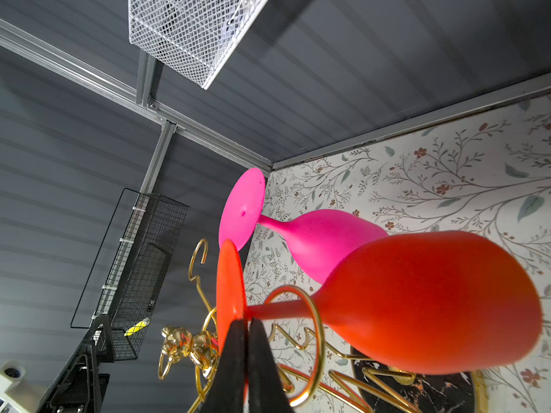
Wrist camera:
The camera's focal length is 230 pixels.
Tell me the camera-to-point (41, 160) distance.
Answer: 52.3 centimetres
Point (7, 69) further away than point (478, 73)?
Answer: yes
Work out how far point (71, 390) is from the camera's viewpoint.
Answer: 26.9 centimetres
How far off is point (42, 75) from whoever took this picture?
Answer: 52.6 centimetres
